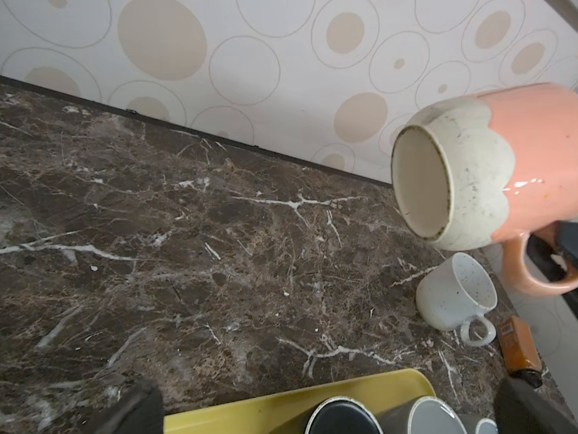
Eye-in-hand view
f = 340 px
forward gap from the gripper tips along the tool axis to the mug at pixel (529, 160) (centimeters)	10
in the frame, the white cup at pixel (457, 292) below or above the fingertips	above
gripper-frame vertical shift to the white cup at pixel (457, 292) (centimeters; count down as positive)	22
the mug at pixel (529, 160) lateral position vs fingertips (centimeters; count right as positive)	10
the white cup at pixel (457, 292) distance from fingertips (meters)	0.43
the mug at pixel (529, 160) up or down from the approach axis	up
